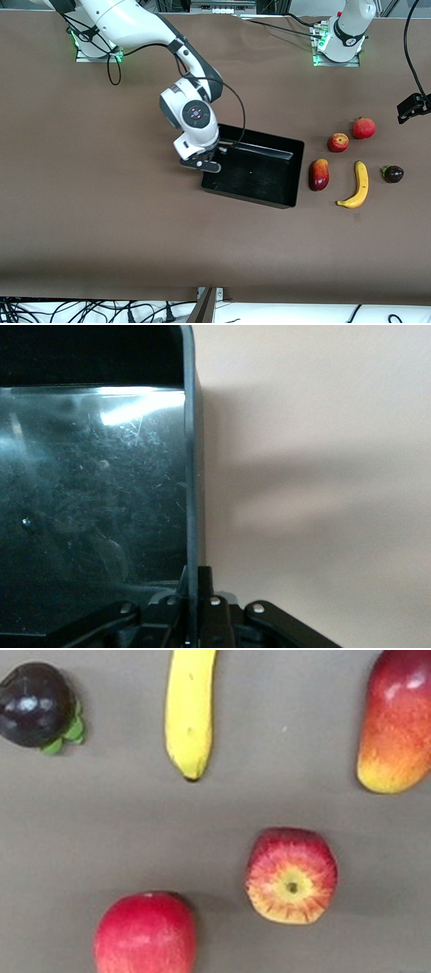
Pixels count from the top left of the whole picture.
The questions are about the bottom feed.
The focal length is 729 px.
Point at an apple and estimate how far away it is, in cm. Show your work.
Location: (289, 874)
Edges: (284, 923), (299, 829)
Span in pixels = sqrt((299 - 284)**2 + (923 - 829)**2) = 95 px
Actual span ~ 6.7 cm
Distance from the camera = focal length * actual span / span in pixels = 729 * 6.7 / 95 = 51.4 cm
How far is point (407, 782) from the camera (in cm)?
51.4
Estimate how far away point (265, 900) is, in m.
0.508
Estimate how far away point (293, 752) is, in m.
0.558
